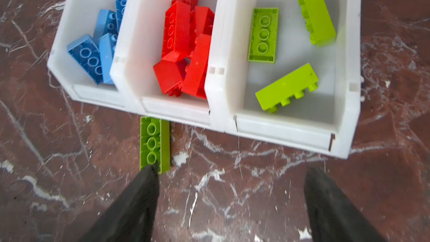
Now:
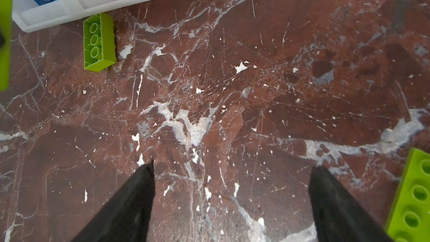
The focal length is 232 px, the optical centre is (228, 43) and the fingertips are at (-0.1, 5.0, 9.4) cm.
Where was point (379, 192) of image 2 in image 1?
out of view
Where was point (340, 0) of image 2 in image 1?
[420, 208]
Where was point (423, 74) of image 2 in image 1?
out of view
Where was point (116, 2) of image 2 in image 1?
[182, 120]
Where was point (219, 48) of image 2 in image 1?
[283, 201]
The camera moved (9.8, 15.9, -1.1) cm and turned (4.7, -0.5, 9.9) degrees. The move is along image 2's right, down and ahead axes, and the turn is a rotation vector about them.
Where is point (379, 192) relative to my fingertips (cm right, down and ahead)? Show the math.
In image 1: out of view, so can't triangulate
Depth by eye ≈ 16.3 cm
Right of the camera ≈ 10.7 cm
Down from the camera ≈ 9.8 cm
Offset = (right, down, depth) − fingertips = (10.7, 9.8, 16.3) − (-0.1, 5.0, 9.4) = (10.8, 4.8, 6.9) cm
Would closing now pinch that exact spot? no
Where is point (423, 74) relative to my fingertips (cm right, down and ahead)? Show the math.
In image 1: out of view, so can't triangulate
Depth by eye ≈ 17.0 cm
Right of the camera ≈ 14.4 cm
Down from the camera ≈ 2.1 cm
Offset = (right, down, depth) − fingertips = (14.4, 2.1, 17.0) − (-0.1, 5.0, 9.4) = (14.5, -2.9, 7.6) cm
Would closing now pinch that exact spot? no
